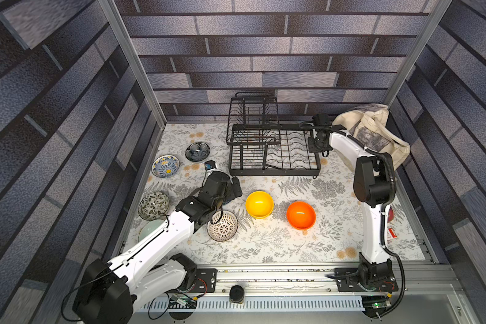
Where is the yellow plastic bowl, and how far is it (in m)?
(259, 204), 0.899 m
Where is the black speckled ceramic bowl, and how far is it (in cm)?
(157, 204), 92.1 cm
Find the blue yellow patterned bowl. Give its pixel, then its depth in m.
(166, 165), 1.040 m
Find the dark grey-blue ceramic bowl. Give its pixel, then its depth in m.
(196, 151), 1.082 m
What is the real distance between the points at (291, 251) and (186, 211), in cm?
44.9
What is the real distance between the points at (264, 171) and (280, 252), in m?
0.320
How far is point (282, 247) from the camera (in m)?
0.826
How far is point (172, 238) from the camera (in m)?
0.497
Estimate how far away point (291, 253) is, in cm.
81.5
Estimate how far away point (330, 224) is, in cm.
88.2
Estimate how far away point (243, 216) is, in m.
0.901
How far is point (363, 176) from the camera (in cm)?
58.4
